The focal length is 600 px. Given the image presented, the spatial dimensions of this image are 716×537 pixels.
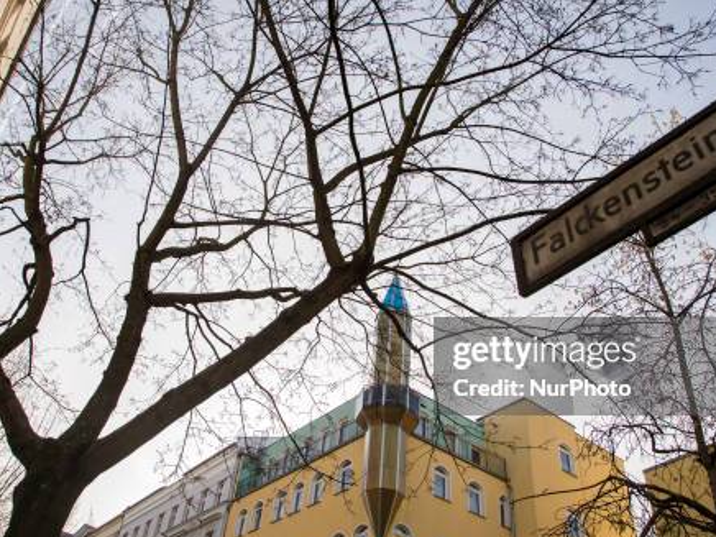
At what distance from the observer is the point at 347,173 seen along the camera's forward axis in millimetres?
5741

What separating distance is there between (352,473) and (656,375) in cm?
1596

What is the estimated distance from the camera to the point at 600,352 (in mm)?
7223

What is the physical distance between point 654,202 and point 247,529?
30.0 meters

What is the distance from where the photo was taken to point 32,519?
3.30 meters

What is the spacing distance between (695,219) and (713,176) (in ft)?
0.56

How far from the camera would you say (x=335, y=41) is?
12.5 feet

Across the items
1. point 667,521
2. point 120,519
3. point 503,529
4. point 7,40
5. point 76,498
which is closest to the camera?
point 76,498

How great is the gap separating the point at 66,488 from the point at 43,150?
2953mm

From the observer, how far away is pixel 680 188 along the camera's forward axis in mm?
2367

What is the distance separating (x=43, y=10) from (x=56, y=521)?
451cm

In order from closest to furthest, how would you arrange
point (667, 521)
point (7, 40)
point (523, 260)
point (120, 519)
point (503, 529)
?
point (523, 260)
point (667, 521)
point (7, 40)
point (503, 529)
point (120, 519)

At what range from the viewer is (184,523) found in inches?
1318

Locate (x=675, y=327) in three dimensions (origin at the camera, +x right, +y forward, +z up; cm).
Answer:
(546, 1055, -101)

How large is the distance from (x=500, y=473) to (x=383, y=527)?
27.7ft

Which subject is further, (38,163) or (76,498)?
(38,163)

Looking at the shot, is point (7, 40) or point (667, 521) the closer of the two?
point (667, 521)

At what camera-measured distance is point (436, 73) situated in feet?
17.7

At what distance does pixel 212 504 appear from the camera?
105 feet

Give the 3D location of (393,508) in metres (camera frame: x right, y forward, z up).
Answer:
(1.25, 21.90, -8.59)

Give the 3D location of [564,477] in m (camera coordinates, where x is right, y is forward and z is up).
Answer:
(9.52, 28.42, -9.63)

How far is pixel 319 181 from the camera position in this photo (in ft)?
14.8

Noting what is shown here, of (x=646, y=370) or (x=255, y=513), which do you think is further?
(x=255, y=513)
